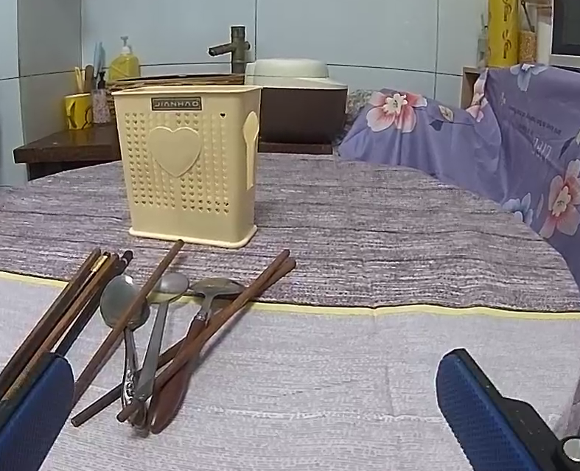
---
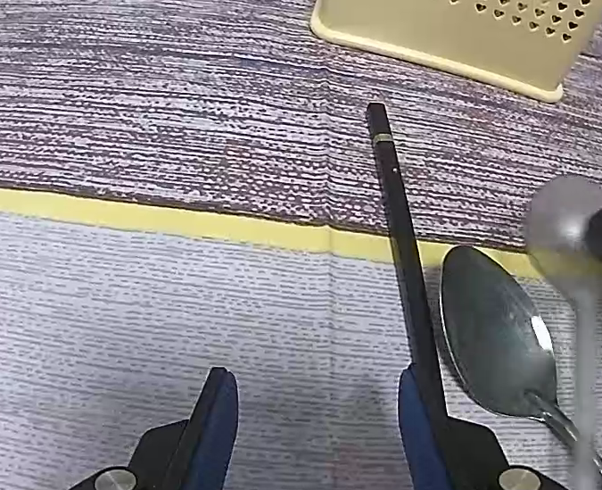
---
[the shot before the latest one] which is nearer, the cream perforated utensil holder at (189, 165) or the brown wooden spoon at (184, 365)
The brown wooden spoon
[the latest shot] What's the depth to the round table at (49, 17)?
Around 23.0 centimetres
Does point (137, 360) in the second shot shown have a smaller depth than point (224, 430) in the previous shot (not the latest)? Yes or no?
Yes
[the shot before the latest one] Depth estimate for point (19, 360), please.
Around 25.6 centimetres
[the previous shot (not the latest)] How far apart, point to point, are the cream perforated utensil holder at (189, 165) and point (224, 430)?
Around 27.1 centimetres
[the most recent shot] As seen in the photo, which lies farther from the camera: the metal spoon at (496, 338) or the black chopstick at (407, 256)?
The black chopstick
